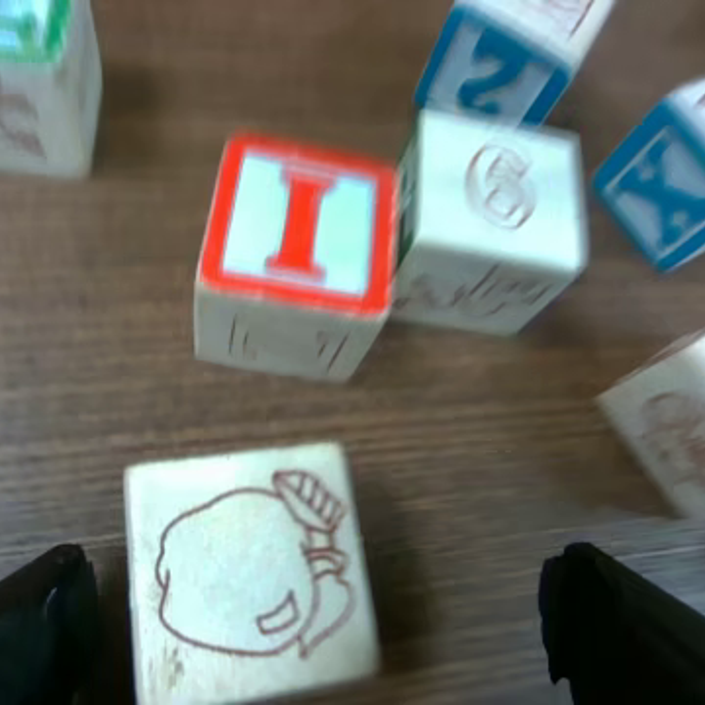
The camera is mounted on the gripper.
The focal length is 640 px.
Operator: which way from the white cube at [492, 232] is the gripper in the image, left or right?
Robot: left
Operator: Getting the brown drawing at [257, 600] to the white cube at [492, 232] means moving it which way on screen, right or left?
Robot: right
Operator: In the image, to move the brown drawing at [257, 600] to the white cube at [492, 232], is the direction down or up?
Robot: up
